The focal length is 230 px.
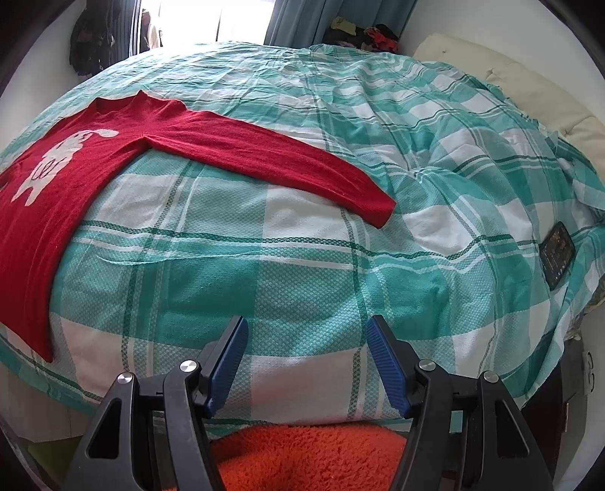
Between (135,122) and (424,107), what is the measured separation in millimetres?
613

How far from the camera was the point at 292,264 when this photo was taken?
18.0 centimetres

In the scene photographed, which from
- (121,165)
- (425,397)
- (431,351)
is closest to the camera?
(425,397)

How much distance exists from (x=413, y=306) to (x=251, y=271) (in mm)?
132

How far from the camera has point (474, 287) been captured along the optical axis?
0.640 ft

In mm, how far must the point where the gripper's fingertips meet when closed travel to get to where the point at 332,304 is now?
46

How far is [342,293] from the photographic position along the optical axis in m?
0.178

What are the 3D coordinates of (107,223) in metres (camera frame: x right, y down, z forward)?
(-0.184, -0.034, 0.156)

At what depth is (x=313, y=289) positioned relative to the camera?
0.175m

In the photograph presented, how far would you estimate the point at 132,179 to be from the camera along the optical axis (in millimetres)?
195

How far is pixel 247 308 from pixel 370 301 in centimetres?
9.1

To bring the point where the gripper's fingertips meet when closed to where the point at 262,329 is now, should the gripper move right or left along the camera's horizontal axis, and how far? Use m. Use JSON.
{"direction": "left", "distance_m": 0.031}

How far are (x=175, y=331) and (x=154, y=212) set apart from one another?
0.379 ft

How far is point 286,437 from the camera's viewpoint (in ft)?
0.393

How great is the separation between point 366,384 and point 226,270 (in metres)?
0.133

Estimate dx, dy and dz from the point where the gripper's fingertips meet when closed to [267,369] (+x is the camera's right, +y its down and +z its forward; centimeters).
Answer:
(-2.7, 3.7, 1.3)

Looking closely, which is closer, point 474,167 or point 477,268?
point 477,268

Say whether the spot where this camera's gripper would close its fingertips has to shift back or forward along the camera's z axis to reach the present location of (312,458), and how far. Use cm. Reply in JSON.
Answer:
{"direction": "back", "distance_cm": 3.1}

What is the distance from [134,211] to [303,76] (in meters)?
0.645

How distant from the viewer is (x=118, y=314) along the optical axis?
12.7 centimetres

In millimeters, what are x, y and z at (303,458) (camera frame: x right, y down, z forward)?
(-1, 116, 99)

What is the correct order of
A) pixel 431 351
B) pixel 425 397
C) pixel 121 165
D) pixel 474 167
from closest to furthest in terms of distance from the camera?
pixel 425 397 < pixel 431 351 < pixel 121 165 < pixel 474 167

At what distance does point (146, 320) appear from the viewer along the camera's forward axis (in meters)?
0.134

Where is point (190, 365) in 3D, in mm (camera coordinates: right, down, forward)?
(-42, 39, 72)

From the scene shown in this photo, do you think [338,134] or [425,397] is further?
[338,134]

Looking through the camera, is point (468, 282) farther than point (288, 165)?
No

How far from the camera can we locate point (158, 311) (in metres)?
0.139
